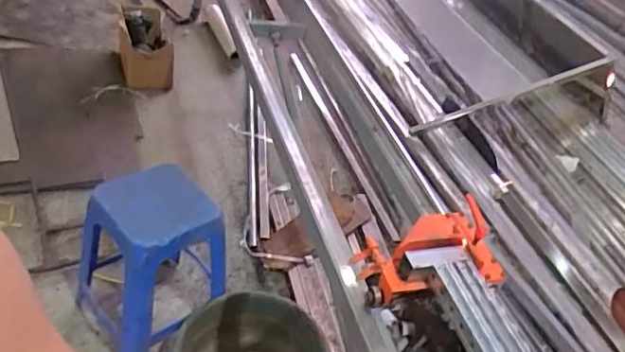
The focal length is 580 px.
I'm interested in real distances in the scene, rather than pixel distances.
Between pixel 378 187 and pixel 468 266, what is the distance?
4.162 ft

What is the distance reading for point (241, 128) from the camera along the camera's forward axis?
2.60 metres

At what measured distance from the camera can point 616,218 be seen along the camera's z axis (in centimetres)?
228.5

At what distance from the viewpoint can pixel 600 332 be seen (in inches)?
70.03

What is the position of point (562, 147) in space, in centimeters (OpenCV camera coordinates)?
(110.3, -12.8, 258.1)

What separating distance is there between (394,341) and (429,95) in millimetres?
1806

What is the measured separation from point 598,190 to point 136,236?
73.31 inches

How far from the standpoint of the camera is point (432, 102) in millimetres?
2776

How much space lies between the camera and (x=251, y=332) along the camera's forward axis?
1676 millimetres

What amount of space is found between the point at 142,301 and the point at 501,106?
179.8 centimetres

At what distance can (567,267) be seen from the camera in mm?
2028

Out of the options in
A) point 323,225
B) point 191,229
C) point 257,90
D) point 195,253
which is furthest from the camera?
point 195,253

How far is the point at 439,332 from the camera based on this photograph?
106.6cm

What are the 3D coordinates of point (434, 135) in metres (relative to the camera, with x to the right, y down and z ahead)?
(0.520, -0.172, 2.494)

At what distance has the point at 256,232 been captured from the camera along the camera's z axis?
6.923 feet

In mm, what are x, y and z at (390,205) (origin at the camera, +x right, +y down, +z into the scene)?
(300, 114, 2239)

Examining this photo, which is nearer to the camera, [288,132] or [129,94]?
[288,132]

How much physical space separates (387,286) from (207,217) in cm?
56.4

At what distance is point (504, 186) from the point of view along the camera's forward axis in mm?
2320

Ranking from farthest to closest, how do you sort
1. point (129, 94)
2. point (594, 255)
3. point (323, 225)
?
point (129, 94), point (594, 255), point (323, 225)

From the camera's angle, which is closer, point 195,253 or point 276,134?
point 276,134

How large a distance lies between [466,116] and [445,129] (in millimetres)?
135
